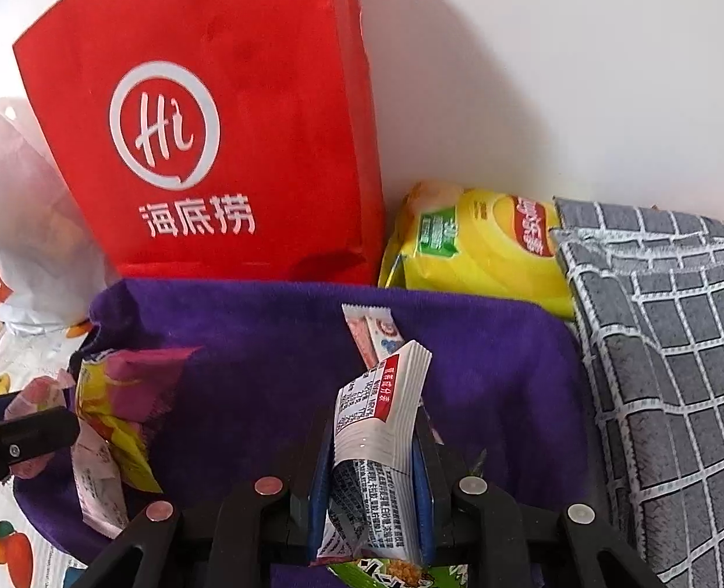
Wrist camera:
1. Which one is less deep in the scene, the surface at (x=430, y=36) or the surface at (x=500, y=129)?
surface at (x=430, y=36)
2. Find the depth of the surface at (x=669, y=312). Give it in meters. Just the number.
0.186
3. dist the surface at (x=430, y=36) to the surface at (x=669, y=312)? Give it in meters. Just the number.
0.262
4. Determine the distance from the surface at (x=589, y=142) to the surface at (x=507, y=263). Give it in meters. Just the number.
0.149
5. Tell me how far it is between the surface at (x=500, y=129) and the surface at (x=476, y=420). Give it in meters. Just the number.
0.222
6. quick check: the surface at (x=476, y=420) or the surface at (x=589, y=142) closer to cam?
surface at (x=476, y=420)
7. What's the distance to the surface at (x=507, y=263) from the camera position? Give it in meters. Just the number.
0.226
